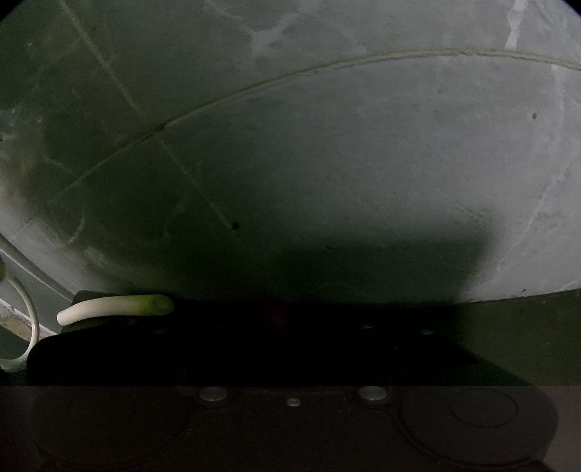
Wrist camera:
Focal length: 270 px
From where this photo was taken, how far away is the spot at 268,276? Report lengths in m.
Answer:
0.16 m.
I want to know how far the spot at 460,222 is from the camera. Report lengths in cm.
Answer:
9 cm.
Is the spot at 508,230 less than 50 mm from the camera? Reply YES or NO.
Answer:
NO.
